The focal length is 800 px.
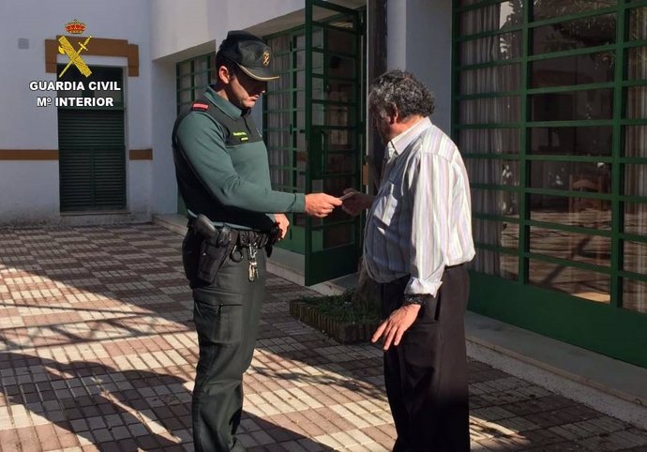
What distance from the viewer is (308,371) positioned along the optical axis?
18.5ft

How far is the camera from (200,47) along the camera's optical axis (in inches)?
498

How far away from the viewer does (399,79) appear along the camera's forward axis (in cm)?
334

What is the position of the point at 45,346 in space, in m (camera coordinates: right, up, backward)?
(-2.19, -0.95, -6.34)

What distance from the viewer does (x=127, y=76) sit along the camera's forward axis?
14.9 metres

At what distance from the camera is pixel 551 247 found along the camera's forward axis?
609 cm

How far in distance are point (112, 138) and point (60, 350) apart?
937cm

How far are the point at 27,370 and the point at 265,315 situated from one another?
2319 millimetres

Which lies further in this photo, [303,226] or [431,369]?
[303,226]

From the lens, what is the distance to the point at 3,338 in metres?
6.59

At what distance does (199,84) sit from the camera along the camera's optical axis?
13867mm

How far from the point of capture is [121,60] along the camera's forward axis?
14.8m

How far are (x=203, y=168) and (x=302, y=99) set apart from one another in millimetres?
6896

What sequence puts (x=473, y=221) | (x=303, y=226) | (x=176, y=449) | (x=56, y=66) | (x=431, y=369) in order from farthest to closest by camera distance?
(x=56, y=66)
(x=303, y=226)
(x=473, y=221)
(x=176, y=449)
(x=431, y=369)

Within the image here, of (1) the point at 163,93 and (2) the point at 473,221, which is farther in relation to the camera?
(1) the point at 163,93

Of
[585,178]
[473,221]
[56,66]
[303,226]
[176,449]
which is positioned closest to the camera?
[176,449]

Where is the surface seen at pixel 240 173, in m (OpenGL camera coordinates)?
(-0.38, 0.24, -3.64)

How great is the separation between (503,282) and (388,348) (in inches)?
131

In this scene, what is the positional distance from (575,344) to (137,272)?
18.9 feet

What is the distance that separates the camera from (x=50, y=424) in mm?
4645

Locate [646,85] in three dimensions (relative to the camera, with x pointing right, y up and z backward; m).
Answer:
(2.09, 0.91, -5.20)

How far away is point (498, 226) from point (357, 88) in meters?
2.70

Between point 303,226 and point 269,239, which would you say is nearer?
point 269,239
